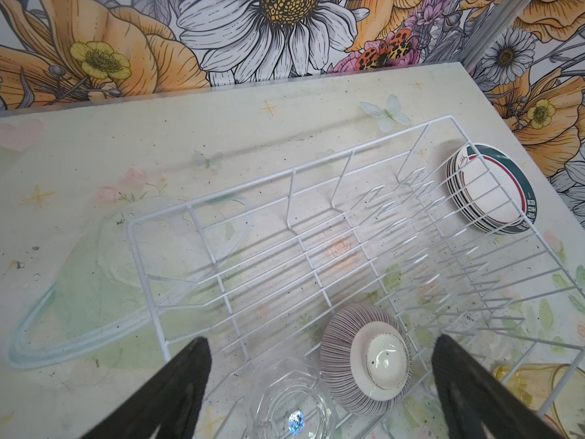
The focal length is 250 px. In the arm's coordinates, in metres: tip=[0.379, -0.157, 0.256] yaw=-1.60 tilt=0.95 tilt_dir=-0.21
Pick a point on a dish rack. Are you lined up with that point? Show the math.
Dish rack: pixel (350, 227)
Spot straight below the gripper: (274, 346)
Gap right in the image: about 0.107 m
Gap up in the image: about 0.158 m
Image right, in the arm's axes = (cos(yaw), sin(yaw)) = (cos(-1.60), sin(-1.60)) = (-0.029, -1.000)
Image up, in the arm's axes = (-sin(yaw), cos(yaw)) = (1.000, -0.029)
Move = gap right * image right + gap up * image up = 0.107 * (-0.029, -1.000) + 0.158 * (1.000, -0.029) = (0.155, -0.112) m
Goal = tip + move = (0.379, -0.157) + (0.155, -0.112) = (0.534, -0.269) m
Distance to move = sqrt(0.155^2 + (-0.112)^2) = 0.191 m
Lined up (within 0.02 m)? 0.191 >= 0.02, so no
